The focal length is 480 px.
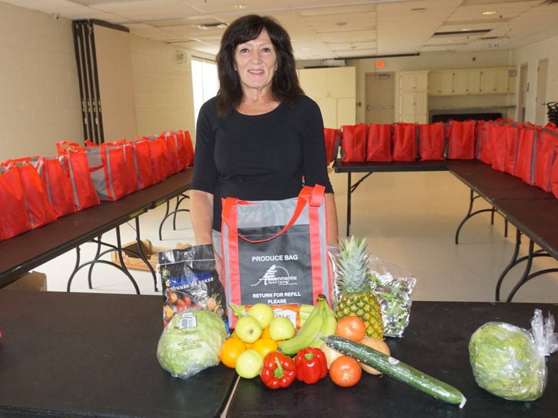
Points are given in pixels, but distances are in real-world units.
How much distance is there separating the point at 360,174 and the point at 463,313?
9000mm

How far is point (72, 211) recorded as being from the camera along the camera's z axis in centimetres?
332

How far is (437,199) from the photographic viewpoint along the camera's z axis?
24.9 feet

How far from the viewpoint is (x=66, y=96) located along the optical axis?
749cm

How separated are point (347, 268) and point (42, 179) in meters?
2.49

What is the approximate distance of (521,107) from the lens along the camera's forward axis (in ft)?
52.6

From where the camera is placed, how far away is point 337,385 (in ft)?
3.55

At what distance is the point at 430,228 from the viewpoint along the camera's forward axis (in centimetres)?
592

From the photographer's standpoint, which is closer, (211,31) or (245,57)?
(245,57)

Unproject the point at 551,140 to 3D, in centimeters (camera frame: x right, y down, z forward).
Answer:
(197, -50, 353)

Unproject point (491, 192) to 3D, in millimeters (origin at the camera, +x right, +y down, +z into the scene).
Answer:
(1581, -119, 3622)

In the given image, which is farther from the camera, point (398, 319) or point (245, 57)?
point (245, 57)

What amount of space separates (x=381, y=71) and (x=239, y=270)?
17639mm

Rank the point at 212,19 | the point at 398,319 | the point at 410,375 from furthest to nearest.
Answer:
the point at 212,19
the point at 398,319
the point at 410,375

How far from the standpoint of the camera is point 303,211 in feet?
4.42

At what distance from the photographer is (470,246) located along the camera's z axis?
5.18m

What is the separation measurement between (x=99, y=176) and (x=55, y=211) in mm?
582

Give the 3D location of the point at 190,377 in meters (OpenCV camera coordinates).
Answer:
(-0.21, 0.39, 1.12)

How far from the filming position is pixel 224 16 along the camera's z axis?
8.05m

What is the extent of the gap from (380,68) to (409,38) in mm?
5405

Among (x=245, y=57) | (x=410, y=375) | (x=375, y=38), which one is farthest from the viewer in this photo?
(x=375, y=38)

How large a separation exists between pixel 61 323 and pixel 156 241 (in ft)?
14.1
